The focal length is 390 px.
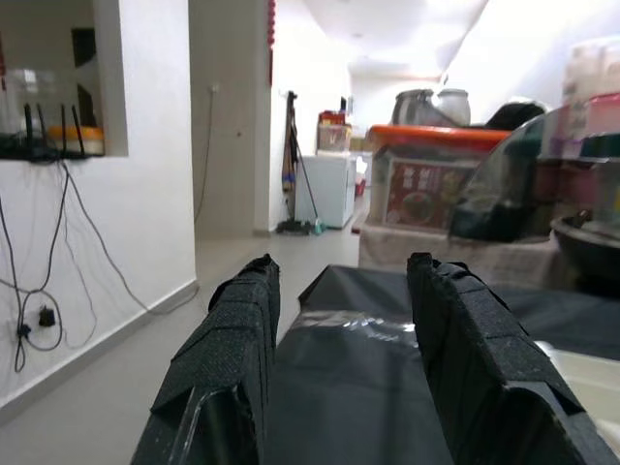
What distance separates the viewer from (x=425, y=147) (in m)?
1.024

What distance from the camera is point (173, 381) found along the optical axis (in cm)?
6.3

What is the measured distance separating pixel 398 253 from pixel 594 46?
0.807m

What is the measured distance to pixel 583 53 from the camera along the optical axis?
1118 mm

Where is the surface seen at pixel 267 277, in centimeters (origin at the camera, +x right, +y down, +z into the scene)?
(-1.0, 1.1, 9.2)

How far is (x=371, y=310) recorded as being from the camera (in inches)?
21.23

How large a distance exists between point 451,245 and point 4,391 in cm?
139.1

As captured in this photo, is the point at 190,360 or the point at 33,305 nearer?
the point at 190,360

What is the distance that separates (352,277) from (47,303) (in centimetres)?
116.2

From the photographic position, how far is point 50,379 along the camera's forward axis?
134.8cm

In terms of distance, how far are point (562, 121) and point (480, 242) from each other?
368 mm

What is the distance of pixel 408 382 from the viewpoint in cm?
38.5

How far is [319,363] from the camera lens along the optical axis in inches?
16.09

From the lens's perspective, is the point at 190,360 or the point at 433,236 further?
the point at 433,236

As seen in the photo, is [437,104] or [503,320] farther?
[437,104]

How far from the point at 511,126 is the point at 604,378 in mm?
838

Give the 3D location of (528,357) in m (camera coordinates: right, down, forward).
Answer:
(0.035, 0.020, 0.063)

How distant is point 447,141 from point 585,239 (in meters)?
0.403

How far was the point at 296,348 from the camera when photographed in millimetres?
436

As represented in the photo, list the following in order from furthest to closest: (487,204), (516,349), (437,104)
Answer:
(437,104) → (487,204) → (516,349)

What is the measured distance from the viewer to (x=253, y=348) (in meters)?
0.069

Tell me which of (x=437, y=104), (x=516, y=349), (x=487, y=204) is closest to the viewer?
(x=516, y=349)

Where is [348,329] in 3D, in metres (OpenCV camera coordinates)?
(0.045, 0.121, 0.480)
